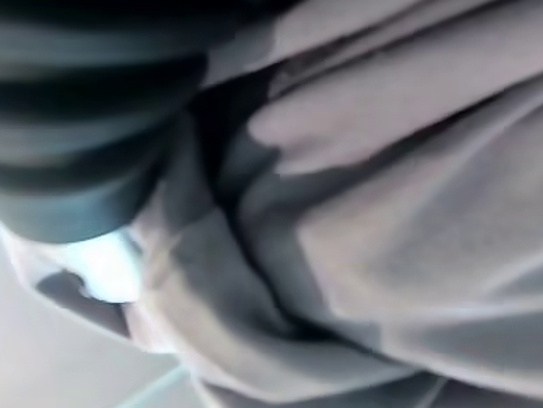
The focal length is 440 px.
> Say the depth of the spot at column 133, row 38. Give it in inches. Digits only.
3
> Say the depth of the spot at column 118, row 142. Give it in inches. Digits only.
3
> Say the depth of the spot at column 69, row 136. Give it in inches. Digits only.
3
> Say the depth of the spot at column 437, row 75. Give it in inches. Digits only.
3
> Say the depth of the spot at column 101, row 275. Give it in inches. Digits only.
5
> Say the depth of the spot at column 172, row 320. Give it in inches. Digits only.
4
